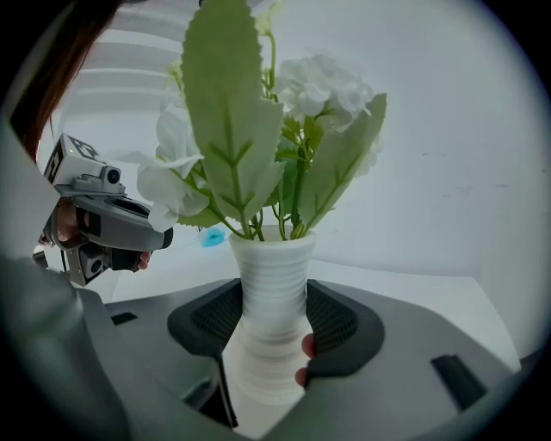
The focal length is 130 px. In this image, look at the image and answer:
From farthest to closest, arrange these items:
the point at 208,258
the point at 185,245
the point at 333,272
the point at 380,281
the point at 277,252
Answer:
1. the point at 185,245
2. the point at 208,258
3. the point at 333,272
4. the point at 380,281
5. the point at 277,252

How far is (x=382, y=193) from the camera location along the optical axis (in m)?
0.278

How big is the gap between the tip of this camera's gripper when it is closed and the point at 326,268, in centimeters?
34.2

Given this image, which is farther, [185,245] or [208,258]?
[185,245]

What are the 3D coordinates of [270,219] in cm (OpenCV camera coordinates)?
(-2.2, 0.3, 54.5)

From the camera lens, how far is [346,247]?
36.5cm

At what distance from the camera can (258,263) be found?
0.071 m

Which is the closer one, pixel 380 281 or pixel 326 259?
pixel 380 281

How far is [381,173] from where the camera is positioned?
0.269 metres

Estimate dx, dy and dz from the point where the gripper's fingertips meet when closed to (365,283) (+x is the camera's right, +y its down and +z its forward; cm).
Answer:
(24.2, 11.9, 17.5)

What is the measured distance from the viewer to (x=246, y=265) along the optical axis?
0.247 ft

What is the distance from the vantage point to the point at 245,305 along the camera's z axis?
0.085m

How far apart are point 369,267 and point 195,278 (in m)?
0.558

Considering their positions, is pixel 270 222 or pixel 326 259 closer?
pixel 326 259

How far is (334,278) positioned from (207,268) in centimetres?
43.7

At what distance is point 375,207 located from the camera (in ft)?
0.968

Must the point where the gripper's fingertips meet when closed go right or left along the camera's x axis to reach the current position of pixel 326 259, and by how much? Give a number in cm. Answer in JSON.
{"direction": "right", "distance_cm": 17.9}

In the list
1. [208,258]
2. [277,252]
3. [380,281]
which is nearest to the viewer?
[277,252]

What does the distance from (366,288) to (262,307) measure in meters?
0.323

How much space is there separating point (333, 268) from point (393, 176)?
313mm

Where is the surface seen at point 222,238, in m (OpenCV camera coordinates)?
(-0.307, 0.113, 0.712)

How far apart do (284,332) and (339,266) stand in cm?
36.5

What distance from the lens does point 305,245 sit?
0.072 meters

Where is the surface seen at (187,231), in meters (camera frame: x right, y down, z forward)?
(-0.522, 0.075, 0.677)

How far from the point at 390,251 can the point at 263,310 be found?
0.383 metres

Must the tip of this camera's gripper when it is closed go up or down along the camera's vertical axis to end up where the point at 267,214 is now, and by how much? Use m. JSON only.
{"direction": "up", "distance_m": 0.072}

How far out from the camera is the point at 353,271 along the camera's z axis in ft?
1.112
